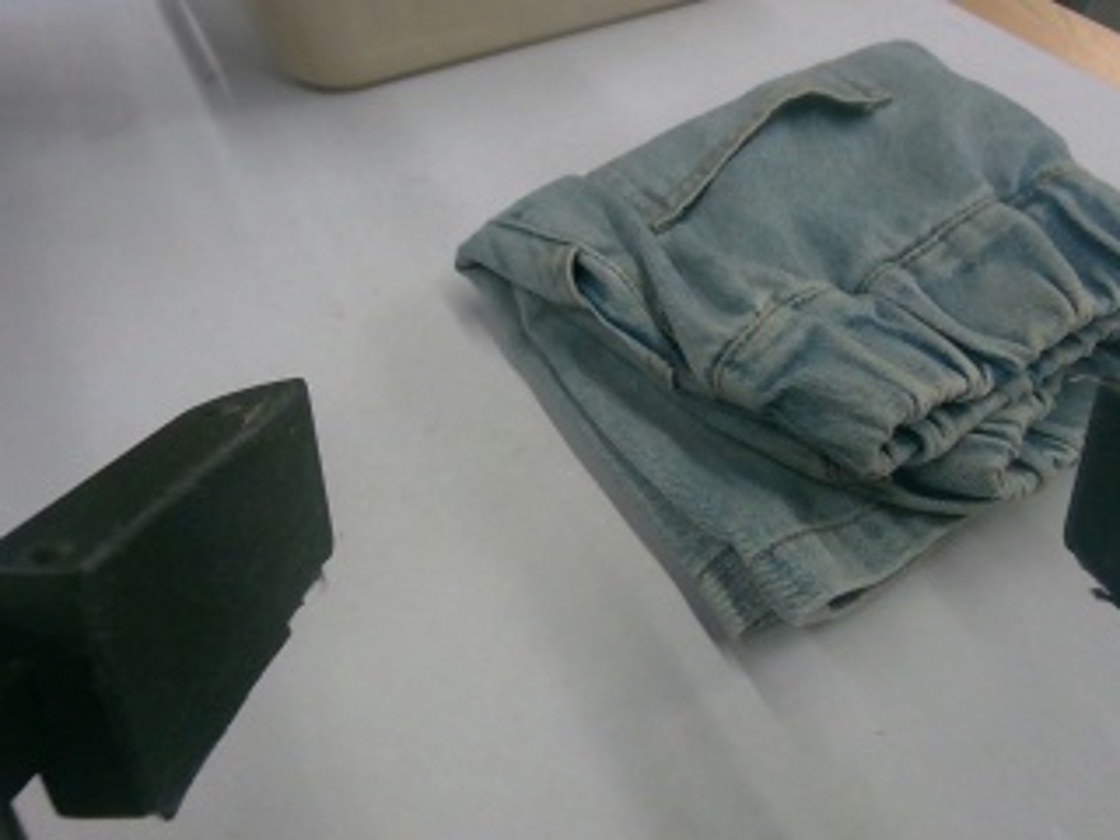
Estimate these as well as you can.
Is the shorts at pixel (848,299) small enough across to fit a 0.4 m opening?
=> yep
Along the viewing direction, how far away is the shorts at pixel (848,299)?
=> about 0.19 m
